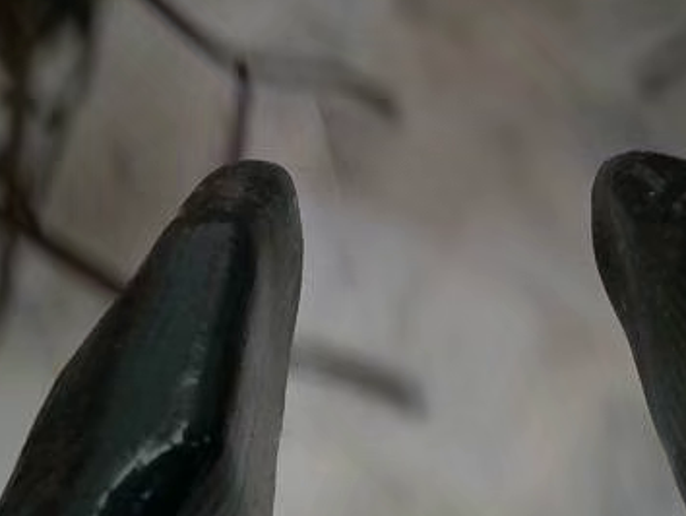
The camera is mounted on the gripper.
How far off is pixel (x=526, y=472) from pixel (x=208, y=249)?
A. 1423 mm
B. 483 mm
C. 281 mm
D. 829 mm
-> D
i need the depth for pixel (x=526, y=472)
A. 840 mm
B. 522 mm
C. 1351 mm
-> A
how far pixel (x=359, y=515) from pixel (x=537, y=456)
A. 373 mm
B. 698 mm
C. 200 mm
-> C
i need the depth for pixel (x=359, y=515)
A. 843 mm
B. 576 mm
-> A
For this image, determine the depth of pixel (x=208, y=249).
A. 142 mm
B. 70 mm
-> B
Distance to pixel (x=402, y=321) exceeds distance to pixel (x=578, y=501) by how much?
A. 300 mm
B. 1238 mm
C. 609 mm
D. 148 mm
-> D
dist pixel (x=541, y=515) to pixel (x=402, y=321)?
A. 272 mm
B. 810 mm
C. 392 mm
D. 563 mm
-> A
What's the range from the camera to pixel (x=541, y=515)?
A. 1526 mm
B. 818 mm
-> B
